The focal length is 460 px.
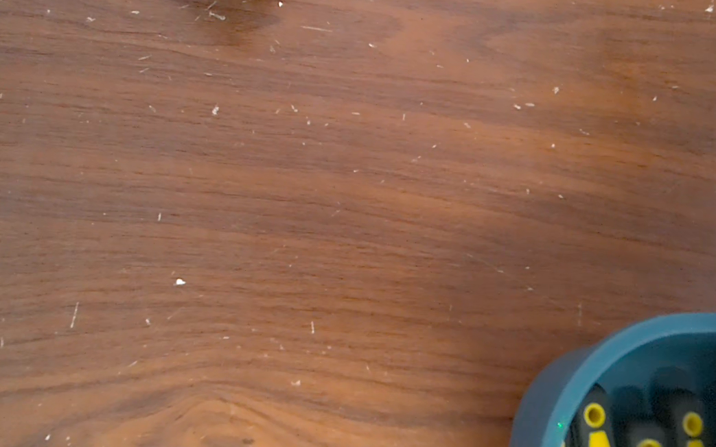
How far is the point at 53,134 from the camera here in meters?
0.212

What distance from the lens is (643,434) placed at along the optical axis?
160mm

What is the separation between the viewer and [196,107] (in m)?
0.212

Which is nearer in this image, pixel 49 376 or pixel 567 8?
pixel 49 376

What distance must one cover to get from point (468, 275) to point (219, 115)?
0.126m

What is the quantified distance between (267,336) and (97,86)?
126mm

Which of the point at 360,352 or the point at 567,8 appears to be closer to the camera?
the point at 360,352

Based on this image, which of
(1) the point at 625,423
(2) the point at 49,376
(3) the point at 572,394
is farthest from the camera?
(2) the point at 49,376

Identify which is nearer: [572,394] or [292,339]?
[572,394]

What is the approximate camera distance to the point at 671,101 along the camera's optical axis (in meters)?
0.208

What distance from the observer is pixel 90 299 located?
197mm

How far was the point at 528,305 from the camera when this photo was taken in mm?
191

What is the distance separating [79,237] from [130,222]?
20 millimetres

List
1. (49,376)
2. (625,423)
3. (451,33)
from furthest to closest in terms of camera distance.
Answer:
(451,33) → (49,376) → (625,423)

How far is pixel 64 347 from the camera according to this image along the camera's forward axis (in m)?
0.194

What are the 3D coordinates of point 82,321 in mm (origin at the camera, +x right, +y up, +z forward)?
(-108, -37, 196)

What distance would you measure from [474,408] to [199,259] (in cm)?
12.6

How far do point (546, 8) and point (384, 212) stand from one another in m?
0.124

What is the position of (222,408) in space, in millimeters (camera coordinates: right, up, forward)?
(-52, -69, 187)

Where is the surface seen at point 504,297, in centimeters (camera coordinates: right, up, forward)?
(6.4, -3.0, 19.2)

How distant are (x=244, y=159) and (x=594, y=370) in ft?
0.510

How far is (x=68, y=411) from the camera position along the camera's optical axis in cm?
18.9

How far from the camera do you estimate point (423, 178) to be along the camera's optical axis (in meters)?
0.203
